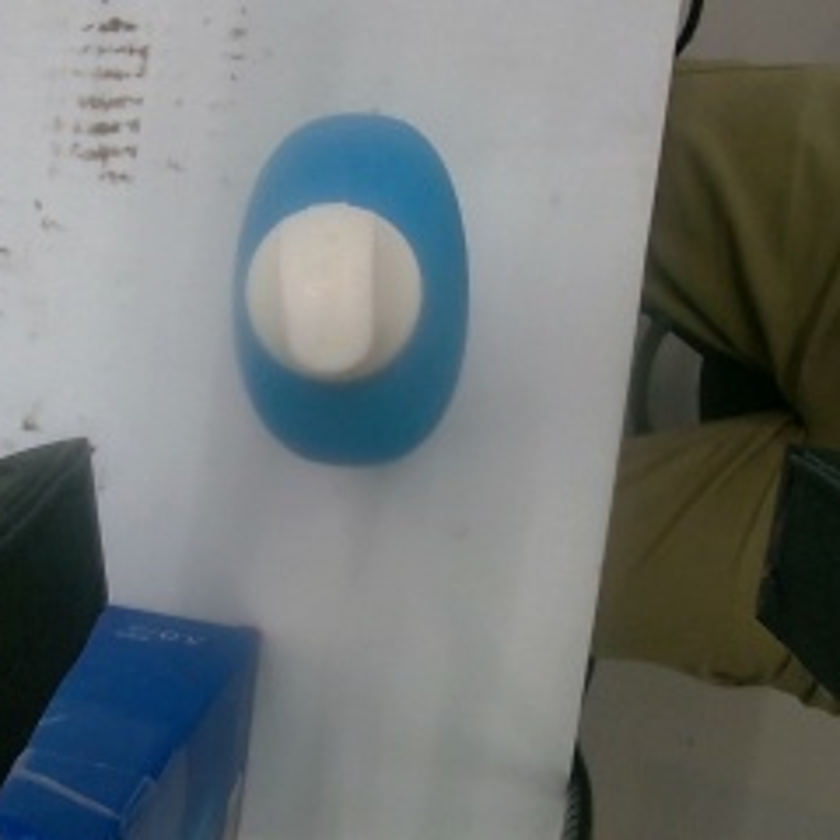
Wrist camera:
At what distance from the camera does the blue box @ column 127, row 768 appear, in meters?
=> 0.211 m.
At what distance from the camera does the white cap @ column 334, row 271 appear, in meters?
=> 0.132 m.
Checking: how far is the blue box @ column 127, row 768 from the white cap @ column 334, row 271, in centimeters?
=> 15.8 cm.
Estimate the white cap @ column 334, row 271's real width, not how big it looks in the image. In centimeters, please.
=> 3.1 cm.
